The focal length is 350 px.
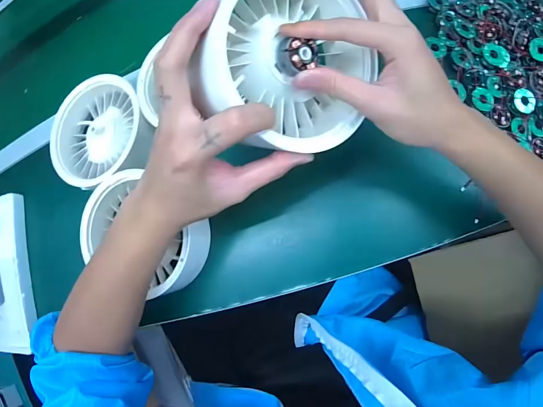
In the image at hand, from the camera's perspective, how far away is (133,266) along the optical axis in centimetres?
27.2

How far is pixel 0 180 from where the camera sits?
1.502 feet

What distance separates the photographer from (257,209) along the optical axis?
396 mm

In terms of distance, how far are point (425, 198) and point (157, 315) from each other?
35.5 cm

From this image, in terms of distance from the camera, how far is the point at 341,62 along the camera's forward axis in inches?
10.94

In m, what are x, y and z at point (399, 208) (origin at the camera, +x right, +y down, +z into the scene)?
(0.144, 0.006, 0.375)

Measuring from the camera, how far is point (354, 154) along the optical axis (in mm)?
377

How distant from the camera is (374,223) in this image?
1.239 ft

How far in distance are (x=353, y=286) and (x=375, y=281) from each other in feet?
0.12

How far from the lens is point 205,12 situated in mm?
184

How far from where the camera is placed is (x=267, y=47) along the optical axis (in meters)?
0.23

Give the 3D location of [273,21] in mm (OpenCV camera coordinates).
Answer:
(2, -135, 231)

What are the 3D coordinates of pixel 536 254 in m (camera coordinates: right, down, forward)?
(0.251, 0.047, 0.256)

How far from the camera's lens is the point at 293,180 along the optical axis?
39.1 cm
